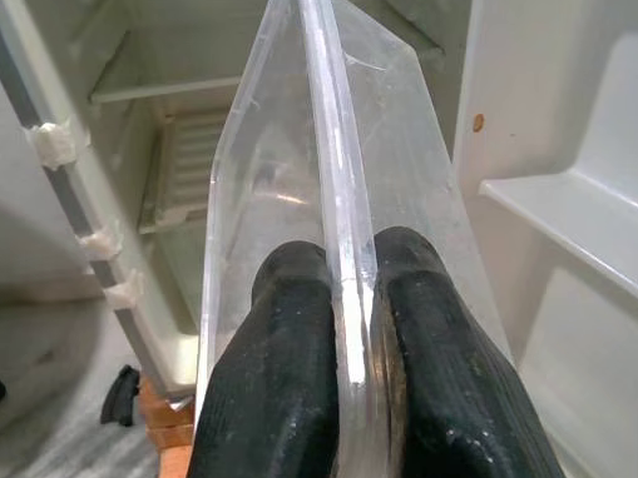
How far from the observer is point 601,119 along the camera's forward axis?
1.198ft

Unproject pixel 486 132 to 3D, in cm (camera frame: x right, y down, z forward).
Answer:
(12.2, -7.8, 37.1)

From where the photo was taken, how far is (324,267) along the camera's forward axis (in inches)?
3.14

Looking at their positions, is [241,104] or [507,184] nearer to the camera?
[241,104]

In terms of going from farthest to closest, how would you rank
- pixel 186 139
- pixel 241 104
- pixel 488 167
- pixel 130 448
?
pixel 130 448 > pixel 186 139 > pixel 488 167 > pixel 241 104

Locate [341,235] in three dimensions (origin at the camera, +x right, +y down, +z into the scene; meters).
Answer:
(0.004, 0.000, 0.082)

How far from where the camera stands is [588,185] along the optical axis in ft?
1.270

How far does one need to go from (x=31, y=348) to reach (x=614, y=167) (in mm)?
1105

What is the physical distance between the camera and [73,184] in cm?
47.7

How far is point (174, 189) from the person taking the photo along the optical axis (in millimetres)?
649

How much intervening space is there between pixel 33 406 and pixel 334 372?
109.2cm

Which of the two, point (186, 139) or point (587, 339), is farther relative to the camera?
point (186, 139)

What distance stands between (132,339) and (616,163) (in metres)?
0.550

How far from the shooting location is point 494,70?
0.342m

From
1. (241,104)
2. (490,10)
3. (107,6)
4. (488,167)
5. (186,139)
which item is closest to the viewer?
(241,104)

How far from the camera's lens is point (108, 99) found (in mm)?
517

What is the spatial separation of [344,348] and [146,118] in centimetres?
72.6

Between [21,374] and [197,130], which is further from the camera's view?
[21,374]

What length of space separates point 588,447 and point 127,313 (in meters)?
0.511

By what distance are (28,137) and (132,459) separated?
649mm

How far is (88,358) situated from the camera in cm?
102.7

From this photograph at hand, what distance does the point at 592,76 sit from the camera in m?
0.351

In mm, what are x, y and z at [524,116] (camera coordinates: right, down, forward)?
(148, -88, 368)
